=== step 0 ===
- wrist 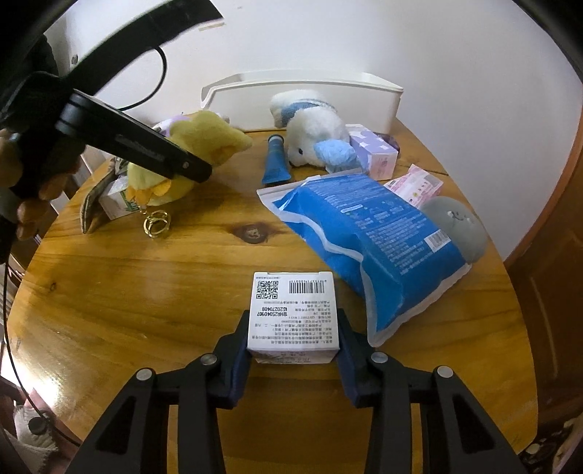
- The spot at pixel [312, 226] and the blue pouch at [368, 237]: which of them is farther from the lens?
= spot at pixel [312, 226]
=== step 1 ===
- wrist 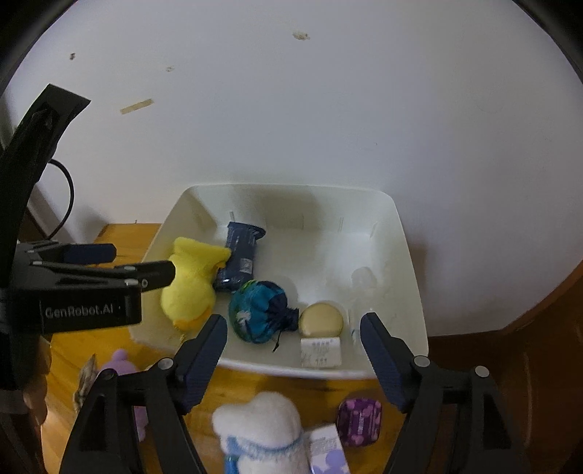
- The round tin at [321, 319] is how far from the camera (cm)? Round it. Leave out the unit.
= 24
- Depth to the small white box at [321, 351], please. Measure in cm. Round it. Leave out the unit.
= 21
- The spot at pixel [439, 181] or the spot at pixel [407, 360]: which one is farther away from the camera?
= spot at pixel [439, 181]
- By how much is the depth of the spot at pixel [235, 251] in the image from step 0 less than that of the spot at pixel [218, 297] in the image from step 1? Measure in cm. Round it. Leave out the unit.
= 12
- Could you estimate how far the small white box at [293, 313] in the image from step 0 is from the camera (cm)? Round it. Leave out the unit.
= 10
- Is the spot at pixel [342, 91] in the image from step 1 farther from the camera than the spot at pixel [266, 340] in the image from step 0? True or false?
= true
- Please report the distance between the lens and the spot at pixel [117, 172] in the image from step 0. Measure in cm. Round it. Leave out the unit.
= 20
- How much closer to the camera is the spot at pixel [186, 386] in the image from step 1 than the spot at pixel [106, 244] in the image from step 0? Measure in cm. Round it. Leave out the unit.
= 11
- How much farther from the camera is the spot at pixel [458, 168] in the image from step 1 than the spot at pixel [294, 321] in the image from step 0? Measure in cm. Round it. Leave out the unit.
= 14
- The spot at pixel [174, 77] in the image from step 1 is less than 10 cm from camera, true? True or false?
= false
